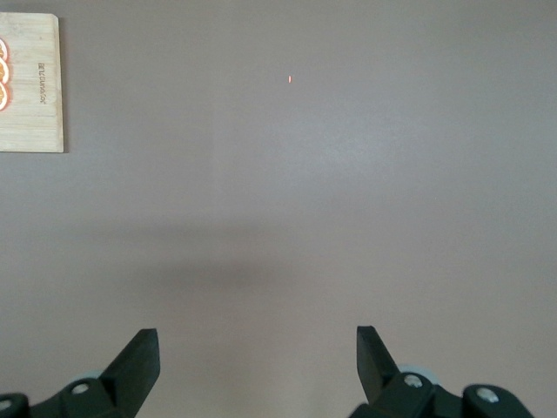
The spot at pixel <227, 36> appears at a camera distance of 0.59 meters.
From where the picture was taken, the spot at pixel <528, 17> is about 0.58 meters away.
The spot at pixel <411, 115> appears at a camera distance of 0.60 meters.
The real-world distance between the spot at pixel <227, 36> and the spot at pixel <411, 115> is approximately 0.36 meters.
